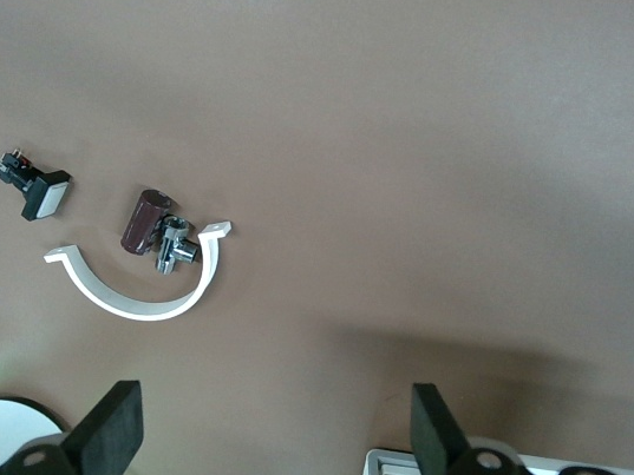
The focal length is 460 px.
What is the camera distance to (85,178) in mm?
443

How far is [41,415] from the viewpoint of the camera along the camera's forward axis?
565 millimetres

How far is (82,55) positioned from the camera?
39.7 cm

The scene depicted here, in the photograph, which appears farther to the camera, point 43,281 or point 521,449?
point 521,449

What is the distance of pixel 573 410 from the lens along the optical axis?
1.666 feet

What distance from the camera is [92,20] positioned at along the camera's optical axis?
384 mm

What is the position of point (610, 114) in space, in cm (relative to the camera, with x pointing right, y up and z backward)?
(24.3, 10.2, -38.2)

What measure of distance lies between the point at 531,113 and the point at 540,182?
0.062 meters

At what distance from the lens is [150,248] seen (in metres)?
0.458

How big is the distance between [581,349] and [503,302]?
0.101 m

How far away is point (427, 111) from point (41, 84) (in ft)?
1.147

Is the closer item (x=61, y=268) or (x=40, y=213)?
(x=40, y=213)

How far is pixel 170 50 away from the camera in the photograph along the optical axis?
389mm

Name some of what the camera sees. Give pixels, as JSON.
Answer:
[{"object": "half-ring clip", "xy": [148, 310]}]

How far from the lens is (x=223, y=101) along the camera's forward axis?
1.322 ft

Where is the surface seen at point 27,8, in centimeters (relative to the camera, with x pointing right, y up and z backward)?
(-25.0, 19.8, -38.4)

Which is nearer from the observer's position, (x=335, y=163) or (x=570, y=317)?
(x=335, y=163)

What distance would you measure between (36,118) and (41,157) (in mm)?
38
